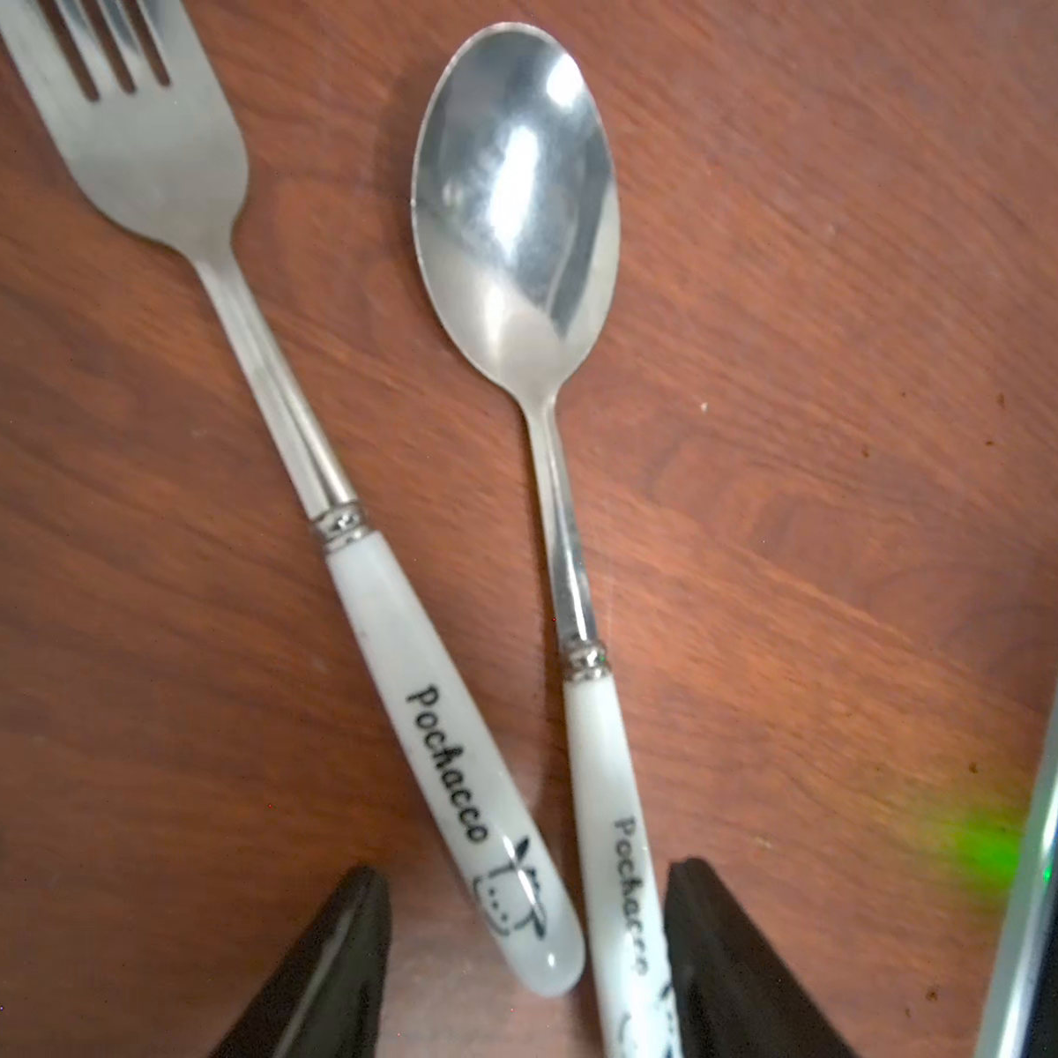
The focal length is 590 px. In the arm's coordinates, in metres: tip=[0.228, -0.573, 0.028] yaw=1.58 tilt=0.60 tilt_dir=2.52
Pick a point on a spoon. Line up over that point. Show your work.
Spoon: pixel (513, 182)
Going straight down, the gripper lands at: (535, 876)
Gap right in the image: about -0.001 m
Gap up in the image: about 0.108 m
Image right, in the arm's axes = (cos(yaw), sin(yaw)) = (cos(1.58), sin(1.58)) = (-0.009, 1.000)
Image up, in the arm's axes = (-sin(yaw), cos(yaw)) = (-1.000, -0.009)
Move = gap right * image right + gap up * image up = -0.001 * (-0.009, 1.000) + 0.108 * (-1.000, -0.009) = (-0.108, -0.002) m
New position = tip + move = (0.228, -0.573) + (-0.108, -0.002) = (0.120, -0.575) m
Distance to move = sqrt((-0.108)^2 + (-0.002)^2) = 0.108 m
Lined up to begin with (within 0.02 m)? 0.108 >= 0.02, so no
